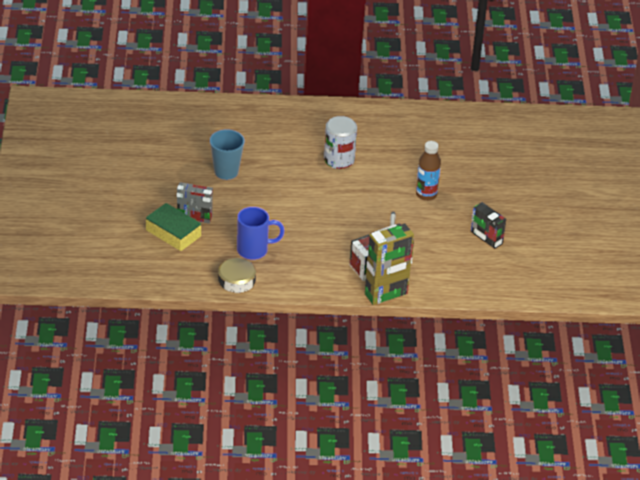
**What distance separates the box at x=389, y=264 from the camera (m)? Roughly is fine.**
4.8 metres

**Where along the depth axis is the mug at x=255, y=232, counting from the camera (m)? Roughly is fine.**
4.9 metres

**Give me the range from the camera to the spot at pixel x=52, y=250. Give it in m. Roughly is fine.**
4.9 metres

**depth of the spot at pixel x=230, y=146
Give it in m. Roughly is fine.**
5.2 metres

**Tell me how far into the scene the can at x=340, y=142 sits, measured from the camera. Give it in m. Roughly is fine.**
5.1 metres

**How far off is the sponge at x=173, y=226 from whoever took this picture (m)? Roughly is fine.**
5.0 metres

